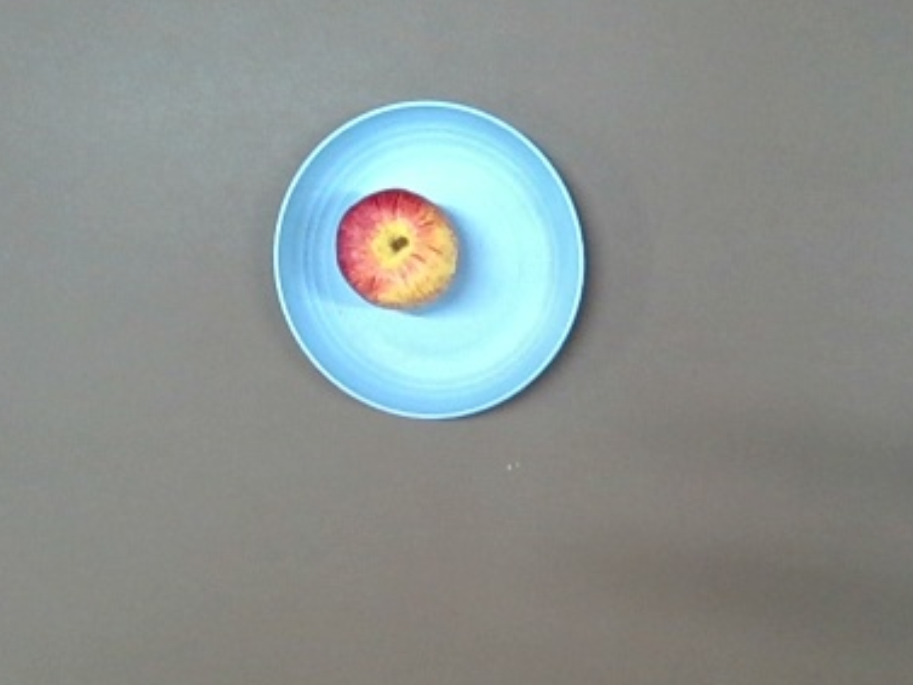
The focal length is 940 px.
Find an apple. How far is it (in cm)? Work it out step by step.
Pixel: (398, 250)
Edges: (337, 249), (456, 249)
Size in pixels = 456 - 337 = 119 px
Physical size: about 7.1 cm
Depth = focal length * physical size / size in pixels = 940 * 7.1 / 119 = 56.1 cm
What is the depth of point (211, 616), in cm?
68.1
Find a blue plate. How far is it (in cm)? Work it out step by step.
Pixel: (458, 354)
Edges: (428, 102), (428, 417)
Size in pixels = 417 - 102 = 315 px
Physical size: about 20.1 cm
Depth = focal length * physical size / size in pixels = 940 * 20.1 / 315 = 60.0 cm
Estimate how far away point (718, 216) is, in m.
0.612
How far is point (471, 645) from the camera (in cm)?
67.6
